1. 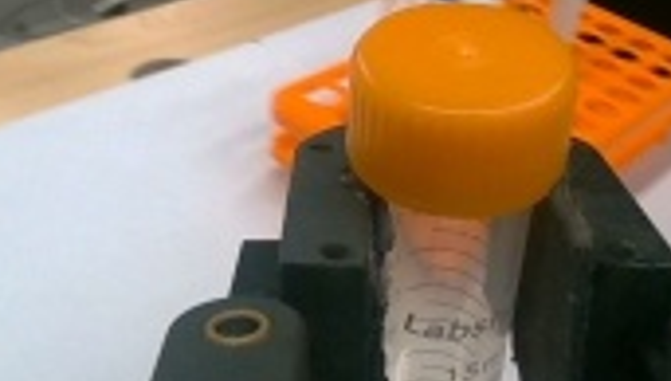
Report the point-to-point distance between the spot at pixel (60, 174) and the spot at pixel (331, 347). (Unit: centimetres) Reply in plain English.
Just about 35.2 centimetres.
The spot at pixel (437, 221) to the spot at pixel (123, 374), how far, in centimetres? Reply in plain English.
approx 25.6 centimetres
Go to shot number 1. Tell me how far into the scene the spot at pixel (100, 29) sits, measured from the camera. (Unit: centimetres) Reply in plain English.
That's 56.4 centimetres.
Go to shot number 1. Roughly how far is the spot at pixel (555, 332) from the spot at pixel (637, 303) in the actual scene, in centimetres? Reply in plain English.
I get 1.0 centimetres.
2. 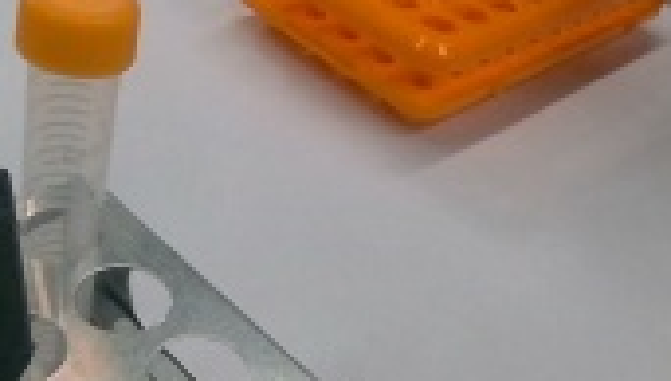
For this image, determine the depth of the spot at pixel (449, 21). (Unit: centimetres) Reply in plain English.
Roughly 35.9 centimetres.
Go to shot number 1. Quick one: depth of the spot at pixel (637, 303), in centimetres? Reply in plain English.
Roughly 7.7 centimetres.
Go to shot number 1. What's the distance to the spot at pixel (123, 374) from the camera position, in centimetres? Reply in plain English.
About 31.7 centimetres.
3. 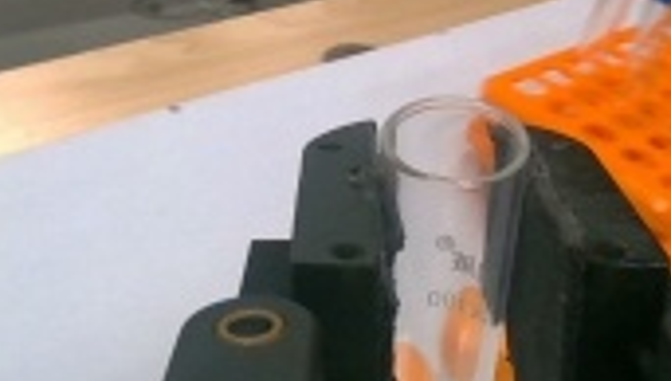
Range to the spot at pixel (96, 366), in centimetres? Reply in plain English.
Approximately 31.2 centimetres.
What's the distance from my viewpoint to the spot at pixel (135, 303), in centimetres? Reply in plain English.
The depth is 33.8 centimetres.
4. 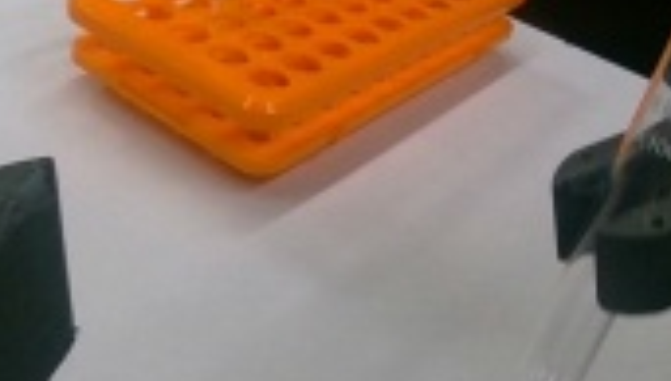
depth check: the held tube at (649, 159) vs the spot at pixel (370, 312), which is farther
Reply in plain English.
That's the spot at pixel (370, 312).
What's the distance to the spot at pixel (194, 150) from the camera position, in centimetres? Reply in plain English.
About 38.3 centimetres from the camera.
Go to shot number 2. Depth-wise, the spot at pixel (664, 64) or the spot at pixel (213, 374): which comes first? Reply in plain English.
The spot at pixel (213, 374).
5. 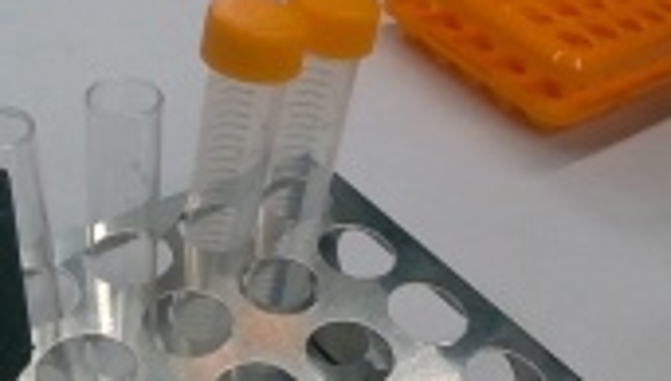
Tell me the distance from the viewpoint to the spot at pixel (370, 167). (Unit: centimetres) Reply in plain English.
The depth is 35.9 centimetres.
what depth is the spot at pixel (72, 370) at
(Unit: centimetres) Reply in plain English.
I'd estimate 16.1 centimetres.
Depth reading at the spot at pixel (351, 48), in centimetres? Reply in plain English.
Close to 18.5 centimetres.
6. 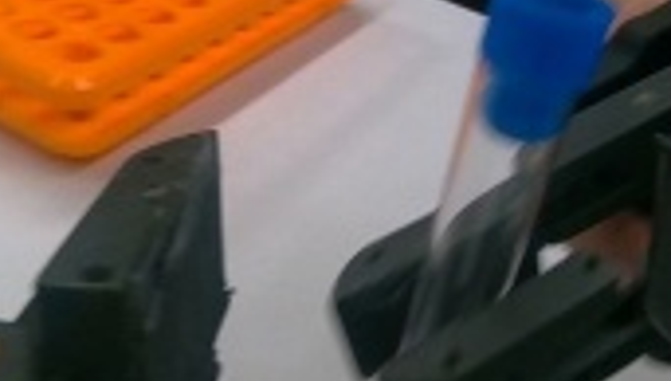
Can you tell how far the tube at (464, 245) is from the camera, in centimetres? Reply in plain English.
About 12.5 centimetres.
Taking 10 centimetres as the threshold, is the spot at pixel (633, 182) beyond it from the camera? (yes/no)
yes
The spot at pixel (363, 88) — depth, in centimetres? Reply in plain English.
The camera is 43.2 centimetres from the spot at pixel (363, 88).
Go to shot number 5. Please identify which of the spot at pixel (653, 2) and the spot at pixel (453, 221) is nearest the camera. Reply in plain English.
The nearer one is the spot at pixel (453, 221).
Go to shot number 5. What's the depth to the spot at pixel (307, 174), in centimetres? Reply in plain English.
It's about 20.2 centimetres away.
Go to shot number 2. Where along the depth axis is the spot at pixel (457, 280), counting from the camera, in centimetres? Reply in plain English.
About 30.5 centimetres from the camera.
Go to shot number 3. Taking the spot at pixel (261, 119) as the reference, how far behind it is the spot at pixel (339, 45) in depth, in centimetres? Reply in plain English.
Close to 11.5 centimetres.
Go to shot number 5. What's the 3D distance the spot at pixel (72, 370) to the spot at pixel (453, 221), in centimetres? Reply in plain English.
Around 20.6 centimetres, point to point.
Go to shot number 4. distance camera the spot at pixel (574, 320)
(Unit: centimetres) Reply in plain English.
Its depth is about 18.2 centimetres.
